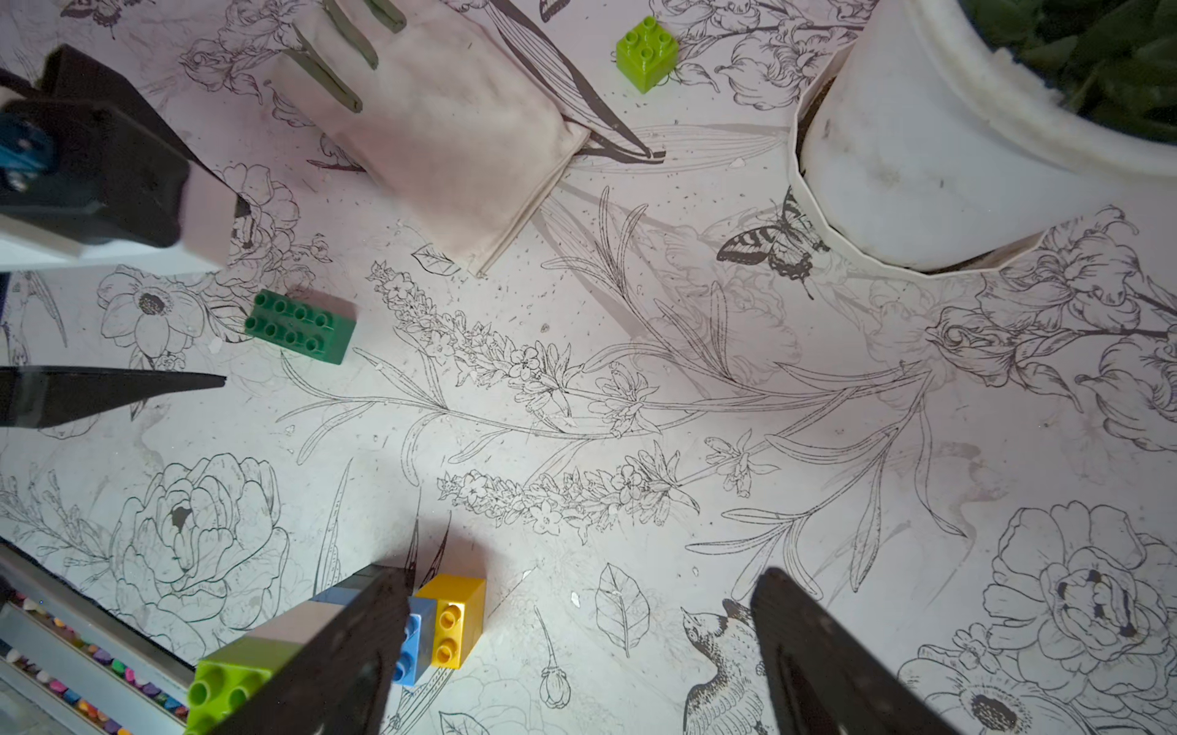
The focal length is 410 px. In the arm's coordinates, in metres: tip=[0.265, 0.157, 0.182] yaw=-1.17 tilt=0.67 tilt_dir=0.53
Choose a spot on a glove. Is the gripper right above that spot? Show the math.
Glove: pixel (446, 127)
Spot straight below the gripper: (608, 501)
Error right in the picture ≈ -0.118 m
Error up in the picture ≈ 0.249 m
Picture right, in the arm's axes = (cos(yaw), sin(yaw)) = (cos(-1.17), sin(-1.17)) = (0.390, -0.921)
Picture up, in the arm's axes = (-sin(yaw), cos(yaw)) = (0.921, 0.390)
Move = error right × picture right + error up × picture up = -0.118 × (0.390, -0.921) + 0.249 × (0.921, 0.390) = (0.183, 0.206) m
Target = tip + move = (0.265, 0.157) + (0.183, 0.206) = (0.448, 0.363) m
Length of the move = √(0.183² + 0.206²) = 0.276 m
Lined up (within 0.02 m)? 0.276 ≥ 0.02, so no
